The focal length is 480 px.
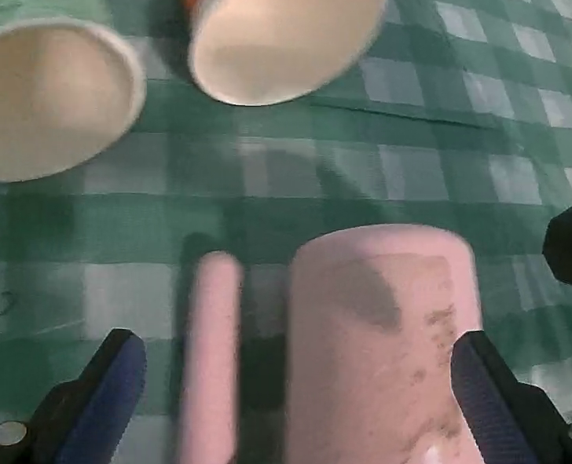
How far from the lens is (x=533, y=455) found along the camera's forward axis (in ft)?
0.219

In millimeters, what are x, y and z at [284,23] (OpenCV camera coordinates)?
(-1, -103, 224)

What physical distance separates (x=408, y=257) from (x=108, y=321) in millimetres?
117

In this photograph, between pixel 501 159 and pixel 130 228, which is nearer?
pixel 130 228

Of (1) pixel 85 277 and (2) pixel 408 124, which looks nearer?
(1) pixel 85 277

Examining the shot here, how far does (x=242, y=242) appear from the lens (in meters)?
0.205

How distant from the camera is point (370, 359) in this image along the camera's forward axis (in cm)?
13.7

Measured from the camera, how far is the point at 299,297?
0.532ft

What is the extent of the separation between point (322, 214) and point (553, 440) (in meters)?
0.159

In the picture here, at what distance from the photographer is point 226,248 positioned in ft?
0.664

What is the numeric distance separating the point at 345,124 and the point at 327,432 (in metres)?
0.153

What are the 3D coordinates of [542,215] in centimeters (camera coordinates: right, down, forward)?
(14.9, -0.8, 25.3)

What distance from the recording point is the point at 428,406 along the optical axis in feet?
0.427

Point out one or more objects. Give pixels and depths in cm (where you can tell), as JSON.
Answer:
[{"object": "green paper cup", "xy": [23, 45]}, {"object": "pink mug", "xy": [377, 374], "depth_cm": 13.5}, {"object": "green checked tablecloth", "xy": [496, 68], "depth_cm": 28.0}]

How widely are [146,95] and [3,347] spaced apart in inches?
5.09

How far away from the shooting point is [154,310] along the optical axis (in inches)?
7.36

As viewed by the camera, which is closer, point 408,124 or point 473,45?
point 408,124

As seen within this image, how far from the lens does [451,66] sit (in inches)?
10.59
